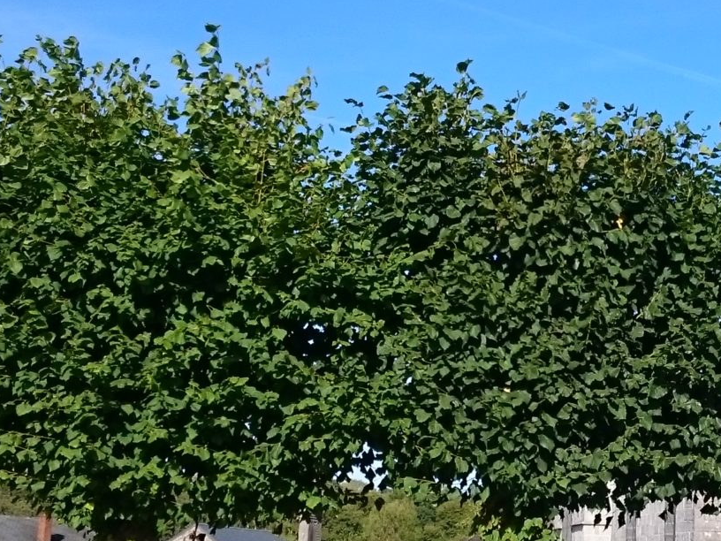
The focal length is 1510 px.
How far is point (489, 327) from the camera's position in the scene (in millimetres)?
10915

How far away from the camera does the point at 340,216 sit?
11.4 metres

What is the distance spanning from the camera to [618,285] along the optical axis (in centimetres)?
1088

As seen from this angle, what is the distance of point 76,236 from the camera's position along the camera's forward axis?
11.3 meters

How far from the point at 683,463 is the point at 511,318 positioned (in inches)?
64.9

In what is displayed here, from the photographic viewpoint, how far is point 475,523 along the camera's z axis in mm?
11147

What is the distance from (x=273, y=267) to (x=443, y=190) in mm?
1361

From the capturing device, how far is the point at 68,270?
36.7 feet

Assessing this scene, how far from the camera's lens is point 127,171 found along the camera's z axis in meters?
11.2

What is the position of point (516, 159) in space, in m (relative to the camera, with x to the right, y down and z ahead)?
(1.15, -0.82, 11.21)

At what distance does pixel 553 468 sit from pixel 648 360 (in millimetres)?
1037

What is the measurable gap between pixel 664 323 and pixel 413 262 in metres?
1.89

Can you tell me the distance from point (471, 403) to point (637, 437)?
1.27m

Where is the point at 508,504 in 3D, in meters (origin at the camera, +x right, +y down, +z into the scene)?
(1.08, 1.72, 11.07)

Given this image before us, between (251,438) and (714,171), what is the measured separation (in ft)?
13.2

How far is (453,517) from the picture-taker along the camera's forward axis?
78.6 m

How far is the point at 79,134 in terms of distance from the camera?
11.6m

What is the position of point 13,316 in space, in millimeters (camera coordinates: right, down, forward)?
(-2412, 337, 11470)
